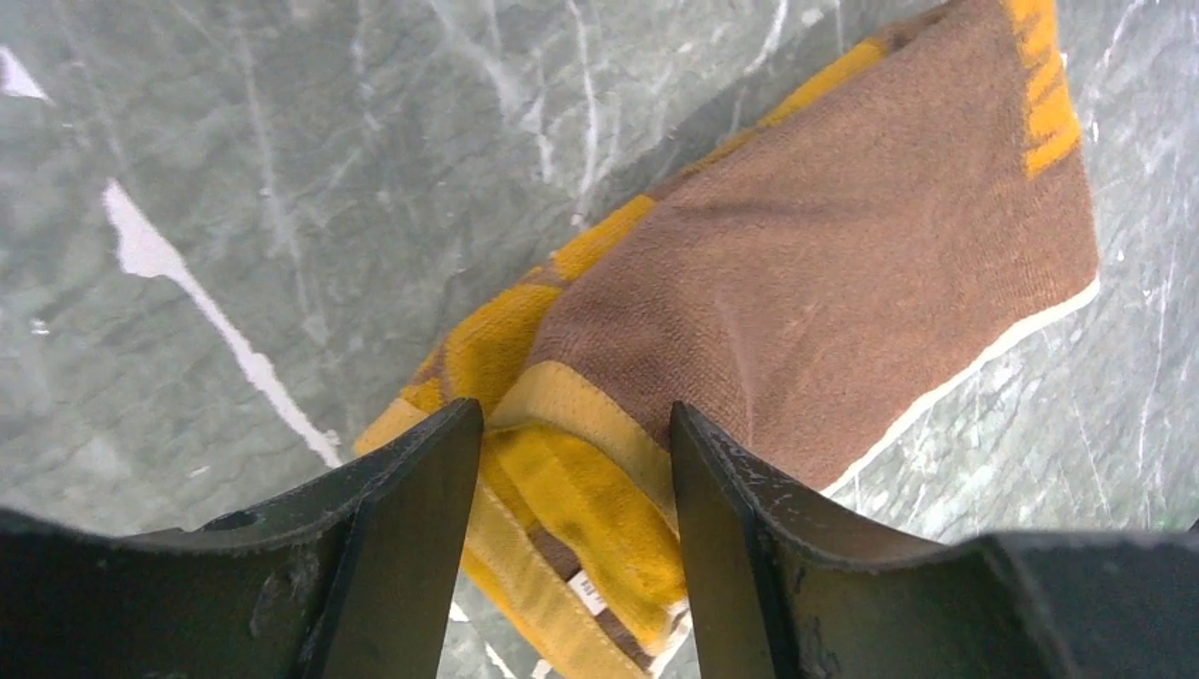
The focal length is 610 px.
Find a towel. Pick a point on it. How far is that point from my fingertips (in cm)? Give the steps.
Where the fingertips would meet: pixel (573, 415), depth ≈ 14.9 cm
Towel: pixel (796, 289), depth ≈ 17.9 cm
Forward = object depth − fingertip depth = 17.9 − 14.9 = 3.0 cm
Right of the fingertips ≈ 6.5 cm
Down from the fingertips ≈ -3.3 cm
Distance = √(forward² + right² + down²) = √(3.0² + 6.5² + (-3.3)²) = 7.9 cm
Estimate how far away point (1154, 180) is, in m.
0.305
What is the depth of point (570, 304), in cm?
15.3
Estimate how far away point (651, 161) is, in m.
0.185
